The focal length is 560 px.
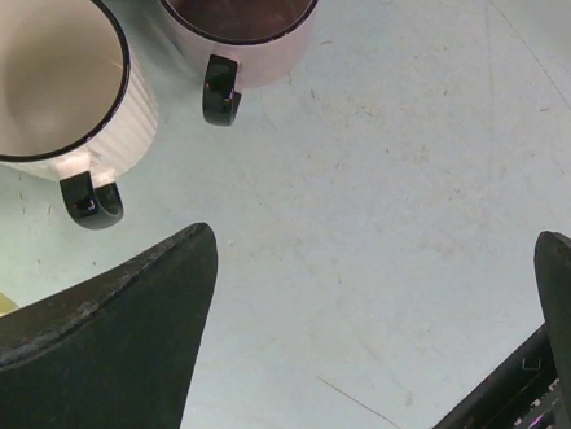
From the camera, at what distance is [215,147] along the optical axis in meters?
0.363

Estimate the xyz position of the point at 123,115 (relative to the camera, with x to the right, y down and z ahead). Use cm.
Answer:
(-7.6, -4.8, 28.0)

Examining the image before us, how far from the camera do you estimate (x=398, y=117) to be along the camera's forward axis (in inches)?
14.60

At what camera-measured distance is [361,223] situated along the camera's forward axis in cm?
36.3

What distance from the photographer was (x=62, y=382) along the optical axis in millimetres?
88

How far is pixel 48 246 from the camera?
353mm

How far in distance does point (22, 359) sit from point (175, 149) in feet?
0.957

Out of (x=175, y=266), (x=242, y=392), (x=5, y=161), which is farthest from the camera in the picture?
(x=242, y=392)

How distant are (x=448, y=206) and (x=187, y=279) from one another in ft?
0.877

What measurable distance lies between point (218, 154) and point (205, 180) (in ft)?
0.060

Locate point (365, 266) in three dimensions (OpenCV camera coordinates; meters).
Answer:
(0.053, 0.033, 0.361)

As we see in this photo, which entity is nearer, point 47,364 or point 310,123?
point 47,364

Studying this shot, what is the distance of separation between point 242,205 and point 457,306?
0.510 ft

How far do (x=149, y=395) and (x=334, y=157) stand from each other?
26.6 cm

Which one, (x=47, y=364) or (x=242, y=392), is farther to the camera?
(x=242, y=392)

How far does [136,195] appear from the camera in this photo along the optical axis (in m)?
0.358

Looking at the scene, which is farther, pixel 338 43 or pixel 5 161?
pixel 338 43

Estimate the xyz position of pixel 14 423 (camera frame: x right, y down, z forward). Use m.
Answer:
(-0.033, 0.026, 0.077)

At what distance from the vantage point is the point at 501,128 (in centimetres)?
37.4

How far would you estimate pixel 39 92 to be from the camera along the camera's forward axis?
35.2 centimetres

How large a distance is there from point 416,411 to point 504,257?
11.7 centimetres

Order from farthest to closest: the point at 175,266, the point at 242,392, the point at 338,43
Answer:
the point at 338,43
the point at 242,392
the point at 175,266

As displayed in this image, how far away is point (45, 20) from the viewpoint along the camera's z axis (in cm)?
30.5
